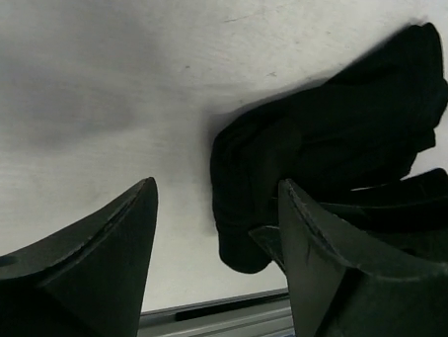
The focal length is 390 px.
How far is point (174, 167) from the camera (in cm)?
19.9
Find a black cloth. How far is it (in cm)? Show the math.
Position in the image: (353, 131)
Edge pixels: (214, 216), (442, 67)
Apparent size = √((442 − 214)² + (216 − 67)²) = 272 px
Physical size ≈ 16.4 cm
Depth = focal length × physical size / apparent size = 390 × 16.4 / 272 = 23.5 cm
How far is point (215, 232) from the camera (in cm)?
25.1
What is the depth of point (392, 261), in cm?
7.1
